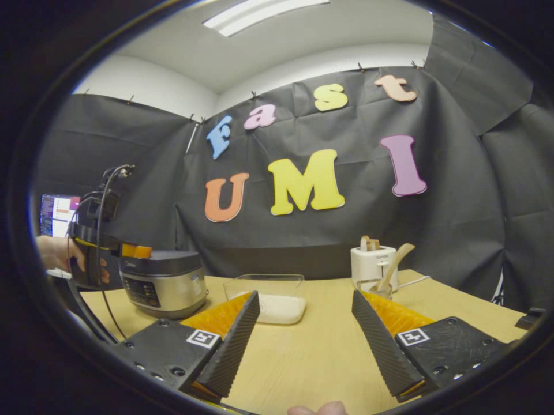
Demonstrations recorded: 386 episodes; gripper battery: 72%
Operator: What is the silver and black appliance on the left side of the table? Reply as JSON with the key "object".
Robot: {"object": "rice cooker"}
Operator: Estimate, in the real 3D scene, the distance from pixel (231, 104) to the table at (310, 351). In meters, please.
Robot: 2.332
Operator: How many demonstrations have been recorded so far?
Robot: 386 episodes
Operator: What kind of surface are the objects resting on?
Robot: A light wooden table
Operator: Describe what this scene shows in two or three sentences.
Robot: A two-jawed gripper with dark ridged fingers and orange inner parts reaches over a light wooden table holding a rice cooker, a clear container and a small white appliance. Behind the table, a black cloth backdrop carries colorful letters spelling "Fast UMI". A hand is visible at the left side, next to some dark equipment with cables.
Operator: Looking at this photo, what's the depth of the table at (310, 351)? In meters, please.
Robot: 0.236
